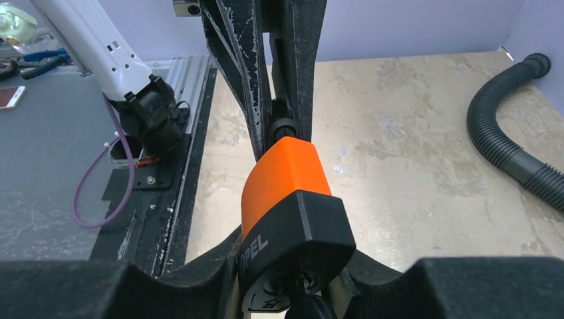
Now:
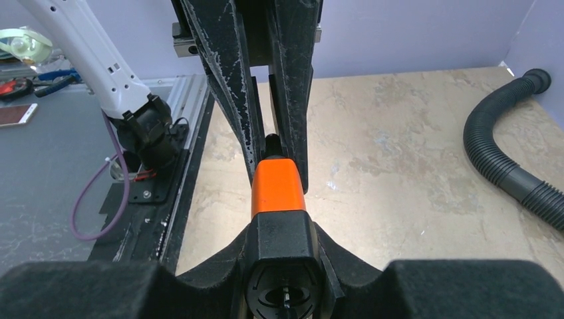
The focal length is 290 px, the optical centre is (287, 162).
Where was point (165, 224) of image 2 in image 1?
[172, 210]
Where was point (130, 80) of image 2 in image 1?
[131, 60]
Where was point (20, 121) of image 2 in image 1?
[8, 105]
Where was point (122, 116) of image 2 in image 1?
[123, 98]
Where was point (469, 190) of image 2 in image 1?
[473, 173]
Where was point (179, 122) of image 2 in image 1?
[180, 106]
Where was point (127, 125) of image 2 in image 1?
[130, 108]
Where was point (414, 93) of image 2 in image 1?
[416, 77]
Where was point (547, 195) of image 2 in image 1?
[550, 177]
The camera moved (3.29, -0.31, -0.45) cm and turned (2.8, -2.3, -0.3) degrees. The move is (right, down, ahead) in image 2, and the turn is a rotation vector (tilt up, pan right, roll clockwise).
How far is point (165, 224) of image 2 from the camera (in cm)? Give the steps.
Match in image 1: (172, 210)
Lens distortion: small
With the camera's turn undone = (172, 210) rotated by (-2.8, 2.3, 0.3) degrees = (184, 223)
Shift in x = 184 - 165 = 19 px
Pixels from centre = 184 - 287 = -103 px
Depth = (focal length * move right - pixels from centre * move ahead) / shift = (290 * 3.29 - (-103) * (-0.45)) / 19 = (954.1 - 46.35) / 19 = 907.75 / 19 = 47.8 cm
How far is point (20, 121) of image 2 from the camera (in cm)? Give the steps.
Match in image 1: (8, 105)
Lens distortion: small
With the camera's turn undone = (8, 105) rotated by (-2.8, 2.3, 0.3) degrees = (32, 120)
Shift in x = 32 - 20 = 12 px
Pixels from centre = 32 - 287 = -255 px
Depth = (focal length * move right - pixels from centre * move ahead) / shift = (290 * 3.29 - (-255) * (-0.45)) / 12 = (954.1 - 114.75) / 12 = 839.35 / 12 = 69.9 cm
